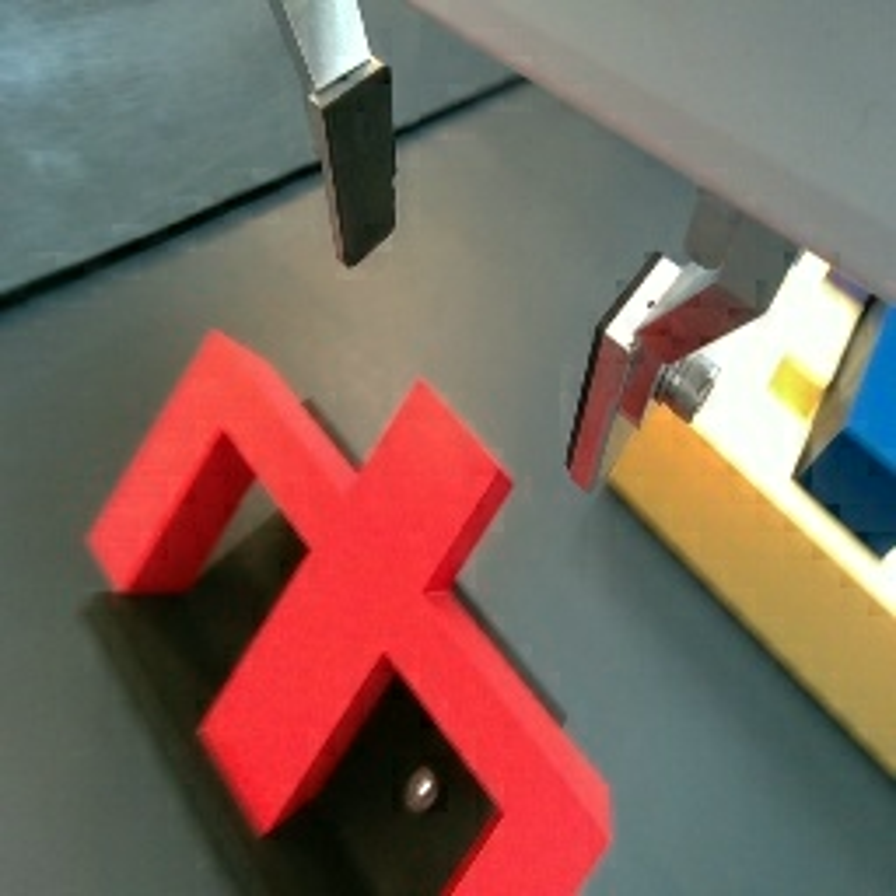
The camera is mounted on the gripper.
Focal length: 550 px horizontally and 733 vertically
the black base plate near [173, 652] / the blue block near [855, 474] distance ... 0.25 m.
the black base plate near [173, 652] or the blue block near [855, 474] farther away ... The blue block.
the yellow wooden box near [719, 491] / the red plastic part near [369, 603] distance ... 0.16 m.
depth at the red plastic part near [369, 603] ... 0.15 m.
